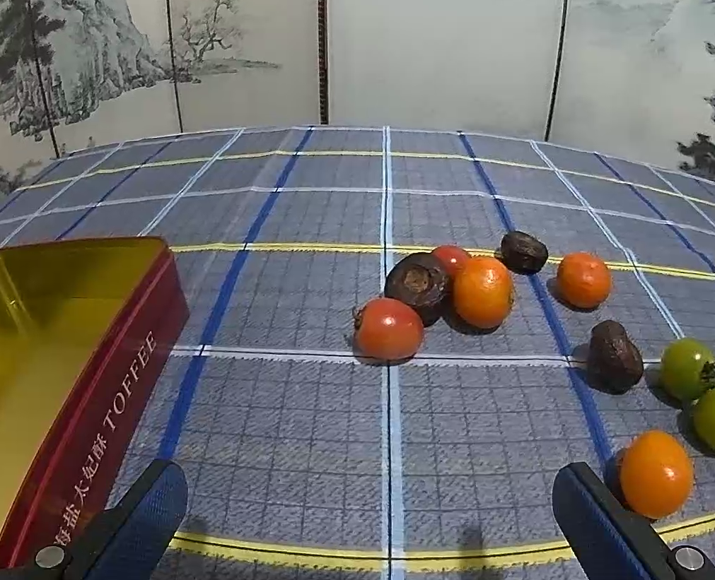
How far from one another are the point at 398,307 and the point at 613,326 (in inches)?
4.75

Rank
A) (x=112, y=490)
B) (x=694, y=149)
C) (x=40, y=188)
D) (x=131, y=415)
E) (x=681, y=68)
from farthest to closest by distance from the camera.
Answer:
(x=694, y=149) → (x=681, y=68) → (x=40, y=188) → (x=131, y=415) → (x=112, y=490)

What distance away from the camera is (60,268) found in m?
0.26

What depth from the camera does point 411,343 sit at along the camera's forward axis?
22.1cm

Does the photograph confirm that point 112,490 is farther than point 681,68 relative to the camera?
No

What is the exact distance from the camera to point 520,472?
17.3 cm

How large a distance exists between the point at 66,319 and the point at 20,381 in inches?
2.34

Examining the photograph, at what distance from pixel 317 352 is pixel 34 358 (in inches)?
7.62

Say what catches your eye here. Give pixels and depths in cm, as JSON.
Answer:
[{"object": "empty gold-lined red toffee tin", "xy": [13, 394], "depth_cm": 20.2}]

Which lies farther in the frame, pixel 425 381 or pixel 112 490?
pixel 425 381

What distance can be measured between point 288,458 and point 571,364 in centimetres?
16.4

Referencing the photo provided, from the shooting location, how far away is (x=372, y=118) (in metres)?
0.92

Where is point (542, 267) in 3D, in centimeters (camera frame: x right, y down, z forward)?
(13.9, -1.9, 30.6)

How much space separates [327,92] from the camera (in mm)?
888

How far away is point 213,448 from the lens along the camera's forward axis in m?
0.18

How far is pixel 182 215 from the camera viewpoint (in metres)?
0.38

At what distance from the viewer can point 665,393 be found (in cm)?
20.5

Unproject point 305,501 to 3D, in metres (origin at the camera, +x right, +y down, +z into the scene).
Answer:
(-0.022, 0.087, 0.164)
